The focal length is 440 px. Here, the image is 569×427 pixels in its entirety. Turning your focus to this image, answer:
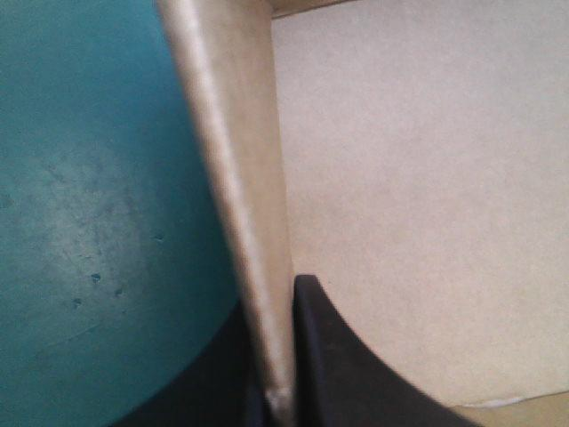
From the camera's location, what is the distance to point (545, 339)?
17.9cm

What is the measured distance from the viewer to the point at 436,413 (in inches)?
2.38

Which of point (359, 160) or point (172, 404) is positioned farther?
point (359, 160)

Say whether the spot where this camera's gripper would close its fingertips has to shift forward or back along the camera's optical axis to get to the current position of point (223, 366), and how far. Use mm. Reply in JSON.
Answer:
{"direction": "back", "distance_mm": 45}

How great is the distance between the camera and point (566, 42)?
0.156 metres

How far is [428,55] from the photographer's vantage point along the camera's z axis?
0.154 m

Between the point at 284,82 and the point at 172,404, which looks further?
the point at 284,82

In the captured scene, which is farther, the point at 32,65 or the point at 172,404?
the point at 32,65

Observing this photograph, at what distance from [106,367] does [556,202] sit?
18.4cm

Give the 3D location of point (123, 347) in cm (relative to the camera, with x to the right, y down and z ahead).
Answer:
(-6.2, 6.1, 17.4)

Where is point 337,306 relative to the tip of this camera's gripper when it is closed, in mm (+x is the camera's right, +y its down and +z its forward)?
(20, 13, 51)

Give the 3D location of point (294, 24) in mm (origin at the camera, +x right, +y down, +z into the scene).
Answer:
(5, -56, 147)

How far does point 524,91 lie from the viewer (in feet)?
0.519

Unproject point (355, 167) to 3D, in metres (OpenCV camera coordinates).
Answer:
(0.027, -0.009, 0.161)

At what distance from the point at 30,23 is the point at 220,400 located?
14.2 centimetres

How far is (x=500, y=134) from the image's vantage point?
0.160 m

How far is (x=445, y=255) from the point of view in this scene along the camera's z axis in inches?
6.64

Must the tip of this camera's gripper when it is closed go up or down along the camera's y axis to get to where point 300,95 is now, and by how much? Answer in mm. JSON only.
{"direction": "up", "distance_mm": 65}

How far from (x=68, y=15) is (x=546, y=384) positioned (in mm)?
230

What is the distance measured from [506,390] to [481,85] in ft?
0.405

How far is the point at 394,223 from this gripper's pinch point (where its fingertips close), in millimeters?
64

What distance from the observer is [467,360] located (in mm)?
177

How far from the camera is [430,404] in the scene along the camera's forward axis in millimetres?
63

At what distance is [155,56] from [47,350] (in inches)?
4.72

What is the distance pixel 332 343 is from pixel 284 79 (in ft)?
0.319
